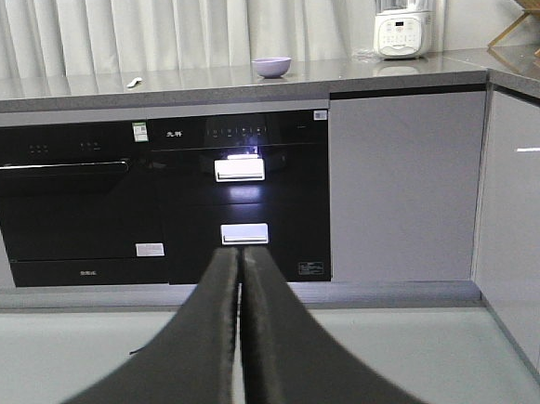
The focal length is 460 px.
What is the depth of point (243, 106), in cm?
140.3
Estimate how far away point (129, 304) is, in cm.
173.0
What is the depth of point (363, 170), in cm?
143.5
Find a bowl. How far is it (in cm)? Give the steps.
Pixel: (270, 67)
Opposite edges: (254, 68), (289, 66)
Size in pixels = sqrt((289 - 254)^2 + (68 - 66)^2) = 35 px
Actual size ≈ 11.6 cm
Distance = focal length * actual size / size in pixels = 460 * 11.6 / 35 = 152.5 cm
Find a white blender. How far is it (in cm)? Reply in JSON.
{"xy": [392, 41], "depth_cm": 168.6}
